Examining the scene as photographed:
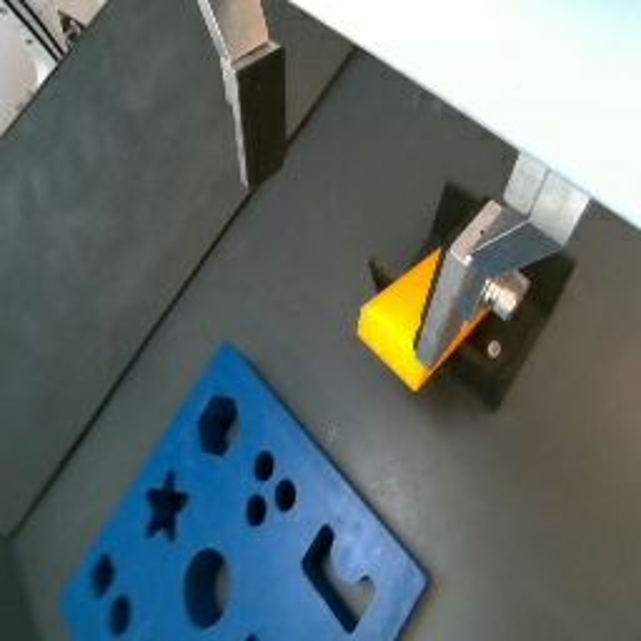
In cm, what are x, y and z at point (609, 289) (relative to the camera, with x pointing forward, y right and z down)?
(32.3, 24.7, -2.1)

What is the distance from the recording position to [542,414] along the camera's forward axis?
31.2 cm

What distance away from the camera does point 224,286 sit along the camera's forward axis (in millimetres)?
457

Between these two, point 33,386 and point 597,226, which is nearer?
point 597,226

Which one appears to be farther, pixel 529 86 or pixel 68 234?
pixel 68 234

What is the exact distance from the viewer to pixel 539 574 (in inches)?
11.11

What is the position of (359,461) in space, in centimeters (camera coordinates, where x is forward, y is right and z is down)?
(34.8, 4.1, 9.2)

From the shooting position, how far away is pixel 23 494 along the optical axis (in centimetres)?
44.2

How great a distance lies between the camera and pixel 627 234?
0.33 m

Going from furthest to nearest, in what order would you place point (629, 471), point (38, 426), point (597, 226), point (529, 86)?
point (38, 426) → point (597, 226) → point (629, 471) → point (529, 86)

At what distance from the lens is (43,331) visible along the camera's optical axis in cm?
42.8

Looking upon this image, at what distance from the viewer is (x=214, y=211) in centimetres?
46.7

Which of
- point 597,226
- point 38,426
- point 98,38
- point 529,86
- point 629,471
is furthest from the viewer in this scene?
point 38,426

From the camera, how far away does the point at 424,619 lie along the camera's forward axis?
29.6 cm

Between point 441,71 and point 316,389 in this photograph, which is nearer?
point 441,71

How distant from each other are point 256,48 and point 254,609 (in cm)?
28.1

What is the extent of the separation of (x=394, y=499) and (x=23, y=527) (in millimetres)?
422

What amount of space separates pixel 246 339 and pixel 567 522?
1.015 feet

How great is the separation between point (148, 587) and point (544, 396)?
0.34 m

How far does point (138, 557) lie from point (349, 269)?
27.9cm

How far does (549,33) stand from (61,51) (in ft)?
2.25

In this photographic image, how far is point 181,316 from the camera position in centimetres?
46.4

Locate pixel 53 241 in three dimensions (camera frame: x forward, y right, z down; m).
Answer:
(0.421, -0.281, -0.066)
